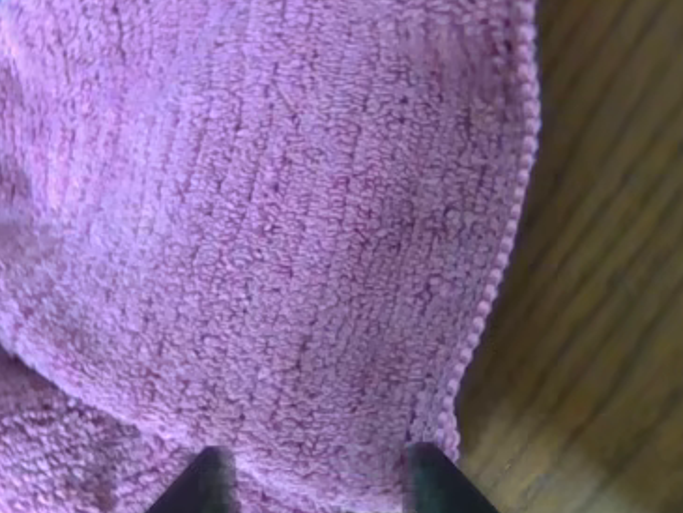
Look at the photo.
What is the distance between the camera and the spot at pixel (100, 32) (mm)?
Relative to the camera, the spot at pixel (100, 32) sits at a depth of 143 mm.
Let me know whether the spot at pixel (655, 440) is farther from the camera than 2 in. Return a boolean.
True
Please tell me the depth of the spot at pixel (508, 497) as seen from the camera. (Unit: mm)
Relative to the camera, the spot at pixel (508, 497) sits at a depth of 112 mm.
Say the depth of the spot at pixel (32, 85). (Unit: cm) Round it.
Relative to the camera, the spot at pixel (32, 85) sits at a depth of 15 cm.
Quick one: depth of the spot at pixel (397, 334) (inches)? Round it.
The z-distance from the camera to the spot at pixel (397, 334) is 4 in.
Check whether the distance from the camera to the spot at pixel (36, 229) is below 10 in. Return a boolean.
True
